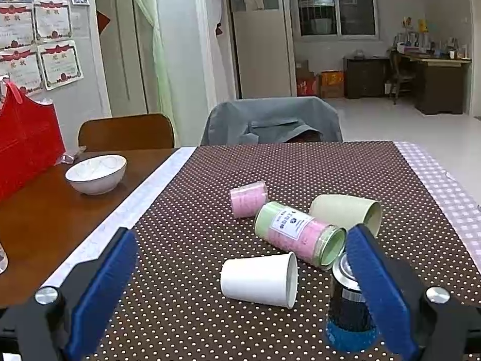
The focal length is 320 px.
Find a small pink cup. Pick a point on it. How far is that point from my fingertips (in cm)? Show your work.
Where the fingertips would meet: at (238, 229), depth ≈ 13.1 cm
Small pink cup: at (249, 199), depth ≈ 55.7 cm
Forward = object depth − fingertip depth = 55.7 − 13.1 = 42.6 cm
Right of the fingertips ≈ 1.8 cm
Down from the fingertips ≈ 5.8 cm
Straight-line distance = √(forward² + right² + down²) = √(42.6² + 1.8² + 5.8²) = 43.0 cm
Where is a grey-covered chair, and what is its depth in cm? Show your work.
Position in the image: (274, 119)
Opposite edges: (205, 123), (338, 119)
Apparent size = √((338 − 205)² + (123 − 119)²) = 133 px
Physical size ≈ 49.6 cm
Distance = focal length × physical size / apparent size = 320 × 49.6 / 133 = 119.3 cm
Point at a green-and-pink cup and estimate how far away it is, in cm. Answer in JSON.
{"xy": [299, 233], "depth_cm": 42.5}
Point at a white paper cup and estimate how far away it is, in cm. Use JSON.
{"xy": [261, 280], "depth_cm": 34.9}
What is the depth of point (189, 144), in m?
2.691
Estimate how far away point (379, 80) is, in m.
4.349
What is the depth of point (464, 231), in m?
0.433
